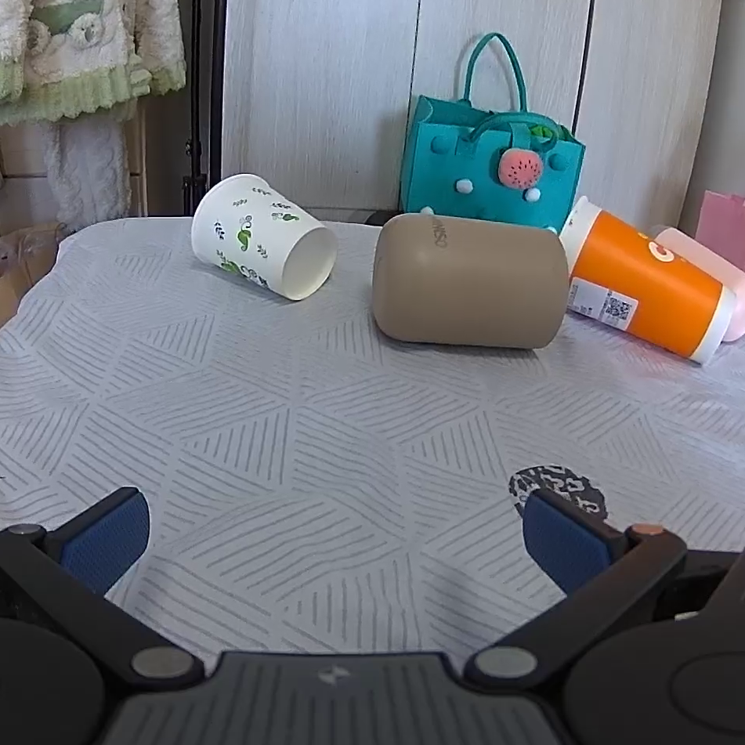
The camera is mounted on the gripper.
From the image, estimate how long the white paper cup near [246, 228] really is. Use cm. No need to be exact.
=> 10 cm
Measure the width of the white paper cup near [246, 228] from the image. Use cm. No need to be exact.
=> 6 cm
what is distance between the teal felt bag near [460, 157] and the grey patterned cloth near [333, 482]
Use cm. No need to be exact.
=> 76 cm
what depth is the white paper cup near [246, 228] at
Use cm. No need to be exact.
=> 36 cm
